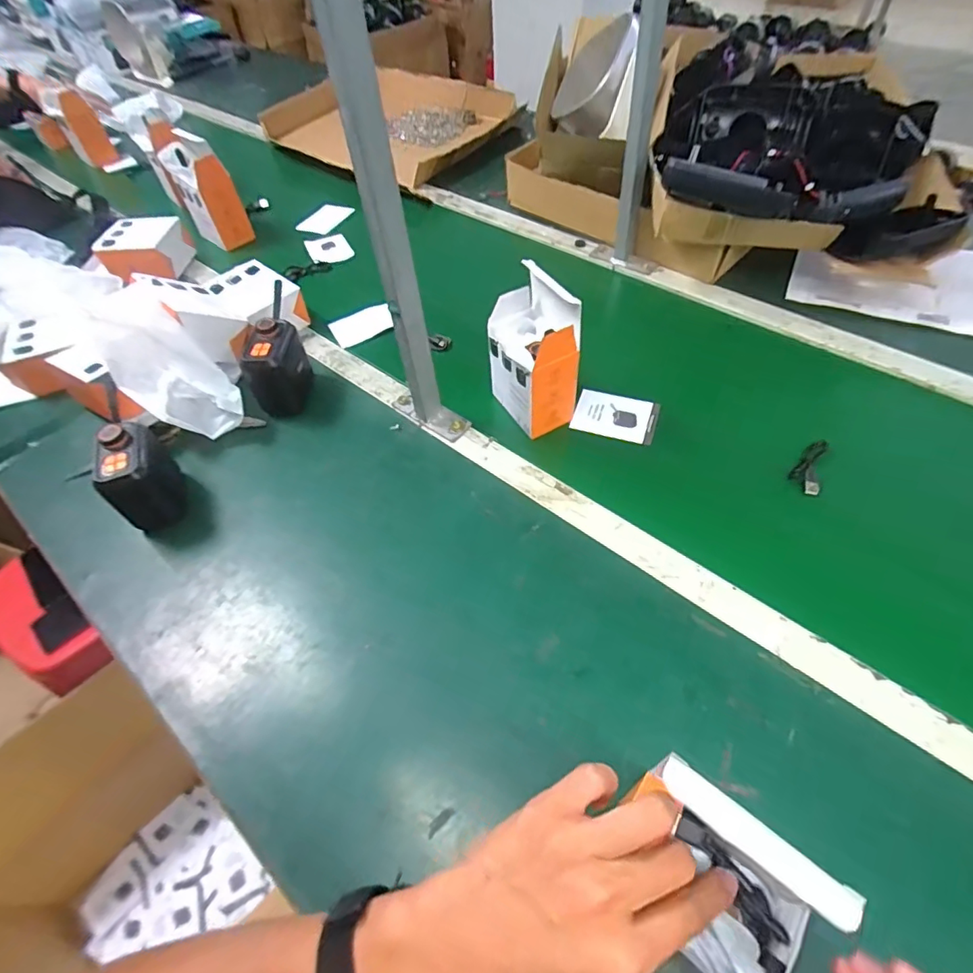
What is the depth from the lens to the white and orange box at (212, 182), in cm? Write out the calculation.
Opposite edges: (173, 129), (240, 248)
Real size across the line of sight ≈ 23.7 cm
Size in pixels = √((240 - 173)² + (248 - 129)²) = 137 px
Focal length ≈ 530 px
Distance = focal length · real size / size in pixels = 530 · 23.7 / 137 = 91.7 cm
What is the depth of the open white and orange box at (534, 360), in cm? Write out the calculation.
Opposite edges: (535, 264), (530, 439)
Real size across the line of sight ≈ 20.2 cm
Size in pixels = √((535 - 530)² + (439 - 264)²) = 175 px
Distance = focal length · real size / size in pixels = 530 · 20.2 / 175 = 61.2 cm
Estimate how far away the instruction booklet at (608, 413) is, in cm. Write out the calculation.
Opposite edges: (575, 409), (656, 425)
Real size across the line of sight ≈ 10.5 cm
Size in pixels = √((656 - 575)² + (425 - 409)²) = 83 px
Distance = focal length · real size / size in pixels = 530 · 10.5 / 83 = 67.0 cm
